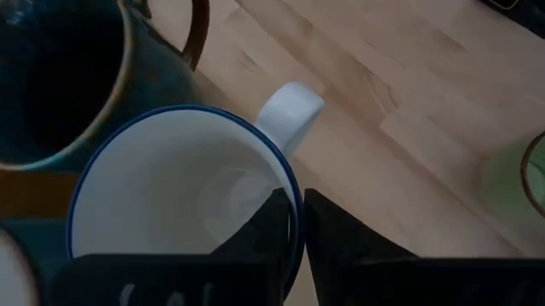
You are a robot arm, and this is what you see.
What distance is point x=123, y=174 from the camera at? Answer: The depth is 12.6 centimetres.
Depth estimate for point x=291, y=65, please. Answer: It's about 37.7 centimetres away.
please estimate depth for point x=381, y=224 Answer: About 31.7 centimetres from the camera.
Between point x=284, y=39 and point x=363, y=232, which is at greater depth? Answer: Point x=284, y=39 lies farther out.
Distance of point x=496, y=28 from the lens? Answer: It's 32.9 centimetres away.
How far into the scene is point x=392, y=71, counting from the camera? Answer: Around 34.6 centimetres.
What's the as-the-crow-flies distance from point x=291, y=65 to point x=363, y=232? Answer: My estimate is 33.9 centimetres.
